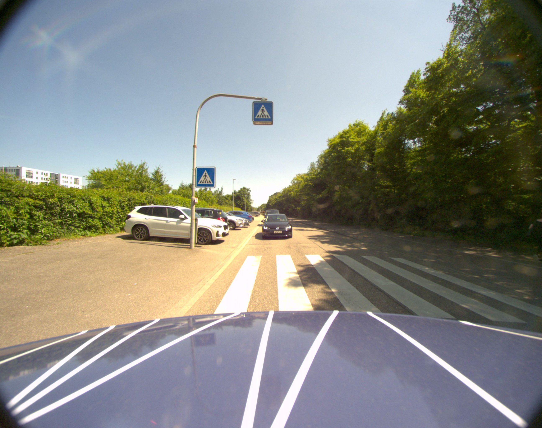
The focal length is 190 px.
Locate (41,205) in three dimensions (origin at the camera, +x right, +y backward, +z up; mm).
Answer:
(-8419, -6963, 376)

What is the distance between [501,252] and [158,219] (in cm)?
1509

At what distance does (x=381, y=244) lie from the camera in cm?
1054

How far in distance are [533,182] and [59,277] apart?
53.9ft

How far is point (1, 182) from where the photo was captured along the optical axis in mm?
6216

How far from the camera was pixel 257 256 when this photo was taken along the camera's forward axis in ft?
24.0

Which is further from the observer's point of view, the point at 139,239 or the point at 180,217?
the point at 180,217

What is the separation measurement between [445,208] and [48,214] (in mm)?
20680

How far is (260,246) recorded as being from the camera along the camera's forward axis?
31.5 ft

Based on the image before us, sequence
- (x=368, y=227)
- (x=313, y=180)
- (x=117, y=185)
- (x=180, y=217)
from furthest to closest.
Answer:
(x=313, y=180) → (x=368, y=227) → (x=117, y=185) → (x=180, y=217)

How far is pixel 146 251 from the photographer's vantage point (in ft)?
23.8

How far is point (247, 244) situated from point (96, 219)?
7.09m

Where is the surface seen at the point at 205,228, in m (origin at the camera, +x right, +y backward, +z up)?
(-2.92, -8.35, -0.53)

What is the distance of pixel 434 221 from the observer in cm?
1316

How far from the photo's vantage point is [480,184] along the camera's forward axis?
9.47 m

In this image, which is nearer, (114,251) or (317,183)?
(114,251)

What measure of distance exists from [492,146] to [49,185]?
696 inches

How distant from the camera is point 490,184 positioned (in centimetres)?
963

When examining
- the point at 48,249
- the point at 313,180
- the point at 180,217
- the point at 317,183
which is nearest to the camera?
the point at 48,249

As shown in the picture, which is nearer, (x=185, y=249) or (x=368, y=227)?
(x=185, y=249)

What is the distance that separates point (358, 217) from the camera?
75.5ft

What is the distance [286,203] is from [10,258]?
67.5 m

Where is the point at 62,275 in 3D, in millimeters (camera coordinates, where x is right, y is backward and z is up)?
(-4838, -4390, -1377)
